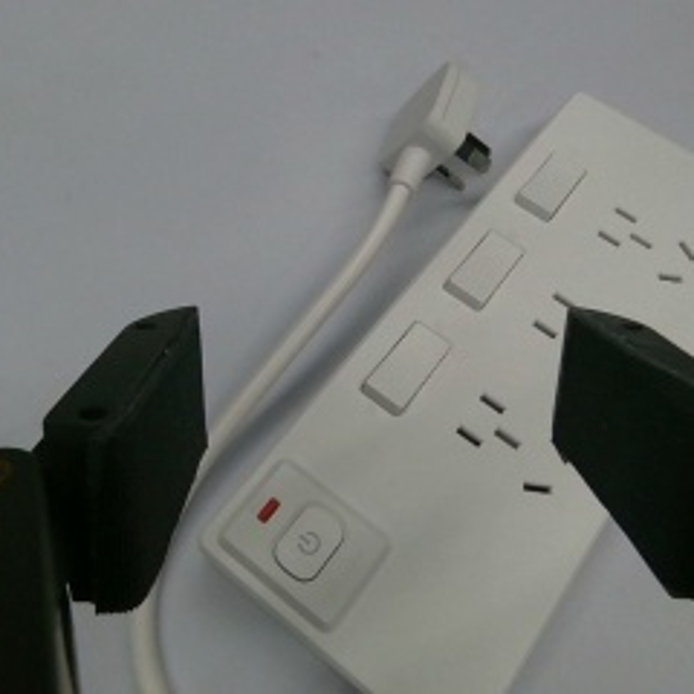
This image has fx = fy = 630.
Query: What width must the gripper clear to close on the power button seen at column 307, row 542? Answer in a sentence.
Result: A grasp on the power button seen at column 307, row 542 requires a jaw opening of about 1.8 centimeters.
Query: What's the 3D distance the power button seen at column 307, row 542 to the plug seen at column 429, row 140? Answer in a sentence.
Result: The power button seen at column 307, row 542 and the plug seen at column 429, row 140 sit about 14.1 centimeters from each other.
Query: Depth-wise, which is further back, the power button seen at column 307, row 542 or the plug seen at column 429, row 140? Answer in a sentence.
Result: In this photo, of the power button seen at column 307, row 542 and the plug seen at column 429, row 140, the more distant one is the plug.
